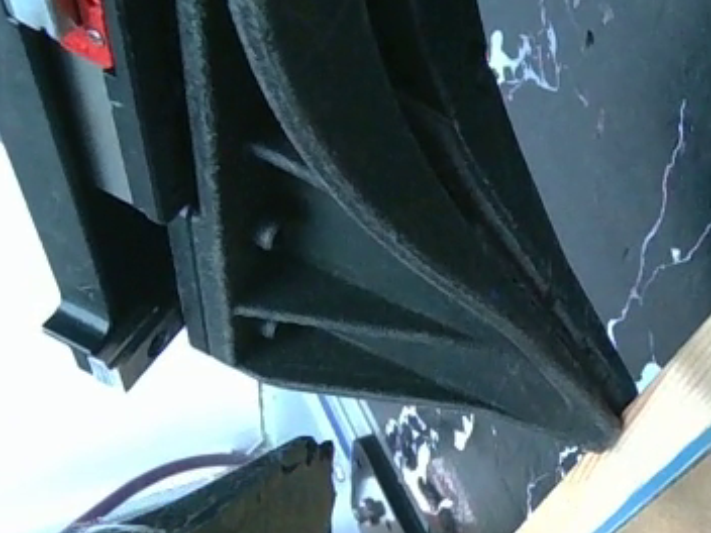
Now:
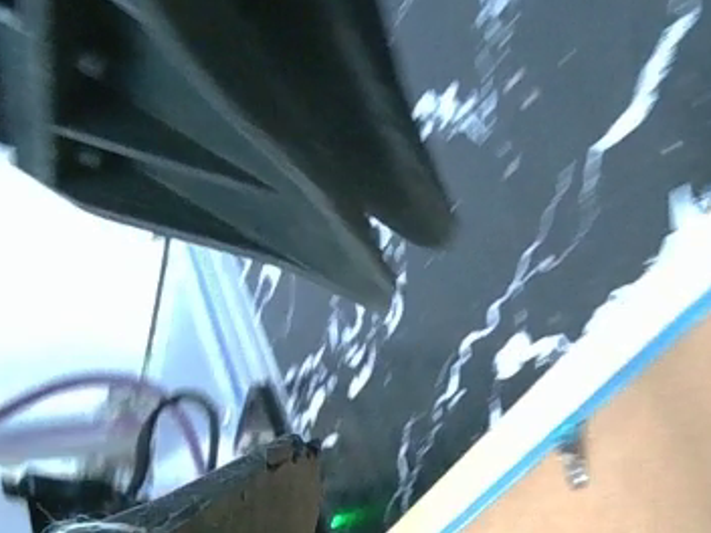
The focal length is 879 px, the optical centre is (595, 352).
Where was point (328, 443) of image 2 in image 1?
[446, 507]
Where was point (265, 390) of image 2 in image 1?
[368, 442]
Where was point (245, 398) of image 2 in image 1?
[353, 456]
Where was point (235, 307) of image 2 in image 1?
hidden
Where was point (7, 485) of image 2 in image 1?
out of view
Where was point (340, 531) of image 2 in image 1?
out of view
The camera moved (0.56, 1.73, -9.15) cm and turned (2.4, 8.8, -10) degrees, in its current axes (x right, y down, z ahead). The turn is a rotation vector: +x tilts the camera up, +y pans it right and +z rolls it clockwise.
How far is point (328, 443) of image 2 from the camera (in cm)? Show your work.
Match in image 1: (446, 507)
Lens distortion: small
With the camera's turn undone = (446, 507) rotated by (-2.4, -8.8, 10) degrees = (271, 511)
Disparity in y = 511 - 443 = 68 px
Pixels from centre = 511 - 352 = 159 px
Depth = (focal length · move down - pixels from centre · move ahead) / disparity = (879 · 1.73 - 159 · (-9.15)) / 68 = (1520.67 - (-1454.85)) / 68 = 2975.52 / 68 = 43.8 cm
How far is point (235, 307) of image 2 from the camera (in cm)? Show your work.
Match in image 1: hidden, so can't triangulate
Estimated depth ≈ 53.6 cm
